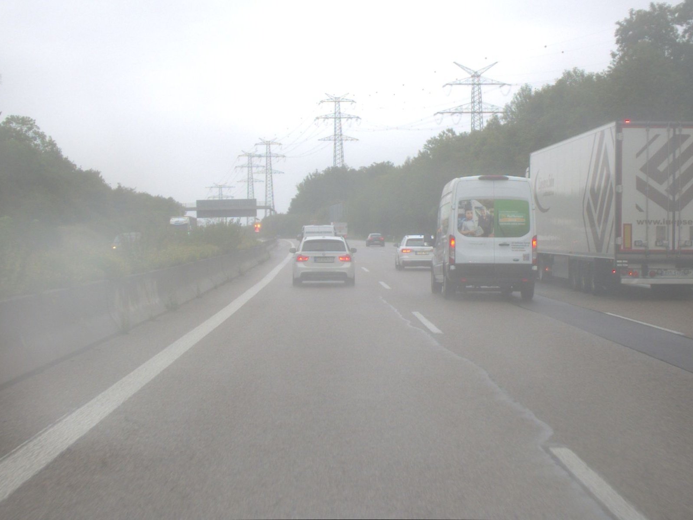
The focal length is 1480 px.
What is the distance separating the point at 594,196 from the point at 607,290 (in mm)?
2026

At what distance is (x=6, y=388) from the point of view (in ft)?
45.0

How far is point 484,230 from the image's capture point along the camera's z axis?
3132 cm

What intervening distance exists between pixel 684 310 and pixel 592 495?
23.8 meters

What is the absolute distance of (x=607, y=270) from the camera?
32.0 m

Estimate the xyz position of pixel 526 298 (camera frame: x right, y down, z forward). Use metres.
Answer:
(3.83, 0.82, 31.64)

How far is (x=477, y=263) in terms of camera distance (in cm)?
3136

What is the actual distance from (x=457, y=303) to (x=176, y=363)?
14818mm

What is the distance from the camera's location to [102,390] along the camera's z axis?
46.9ft

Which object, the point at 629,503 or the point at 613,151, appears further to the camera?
the point at 613,151

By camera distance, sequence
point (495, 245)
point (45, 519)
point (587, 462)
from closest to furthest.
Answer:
1. point (45, 519)
2. point (587, 462)
3. point (495, 245)

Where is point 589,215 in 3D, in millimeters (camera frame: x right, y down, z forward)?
(5259, -964, 32144)

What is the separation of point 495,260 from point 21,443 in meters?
21.1

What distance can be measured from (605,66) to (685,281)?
16.1ft

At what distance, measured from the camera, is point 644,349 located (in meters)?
31.8

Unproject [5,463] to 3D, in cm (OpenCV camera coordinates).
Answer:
(-229, 136, 1000)

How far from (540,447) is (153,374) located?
6327 mm

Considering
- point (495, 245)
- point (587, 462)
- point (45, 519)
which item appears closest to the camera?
point (45, 519)

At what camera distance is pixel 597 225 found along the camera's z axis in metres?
32.1

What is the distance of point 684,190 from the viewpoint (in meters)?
31.8

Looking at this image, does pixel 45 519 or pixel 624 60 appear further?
pixel 624 60

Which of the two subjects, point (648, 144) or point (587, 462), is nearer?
point (587, 462)

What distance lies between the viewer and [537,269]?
31.5 metres
